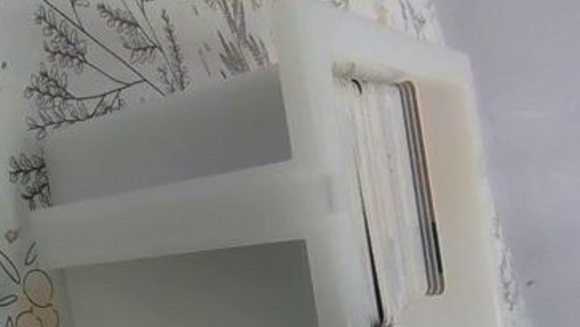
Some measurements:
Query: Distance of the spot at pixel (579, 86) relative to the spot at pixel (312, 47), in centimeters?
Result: 48.3 cm
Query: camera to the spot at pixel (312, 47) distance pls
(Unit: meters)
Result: 0.125 m
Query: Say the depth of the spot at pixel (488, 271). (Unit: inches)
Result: 8.7 in
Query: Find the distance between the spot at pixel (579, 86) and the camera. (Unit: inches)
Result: 22.0 in
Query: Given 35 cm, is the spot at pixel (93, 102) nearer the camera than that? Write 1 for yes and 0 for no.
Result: 1
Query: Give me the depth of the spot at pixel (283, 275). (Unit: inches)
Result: 5.3 in
